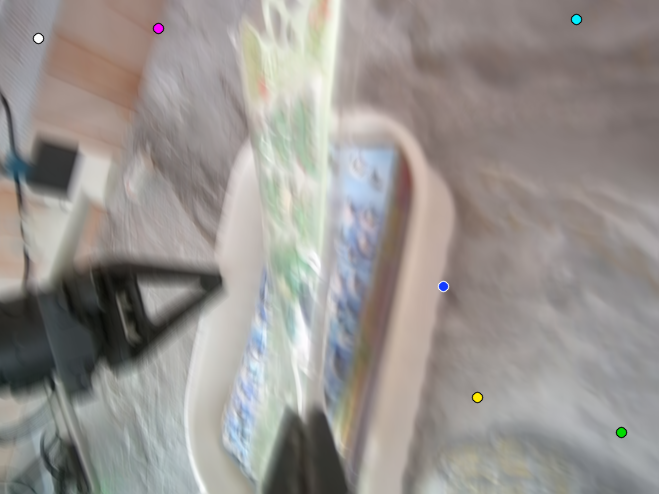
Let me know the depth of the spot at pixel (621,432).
Roughly 6.9 inches.

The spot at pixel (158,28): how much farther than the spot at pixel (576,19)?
Roughly 13.3 inches.

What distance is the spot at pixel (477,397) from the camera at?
Roughly 8.4 inches.

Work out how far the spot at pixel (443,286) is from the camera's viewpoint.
Roughly 8.9 inches.

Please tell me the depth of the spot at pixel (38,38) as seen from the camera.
Roughly 17.5 inches.

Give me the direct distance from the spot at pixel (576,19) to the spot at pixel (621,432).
Roughly 7.8 inches.

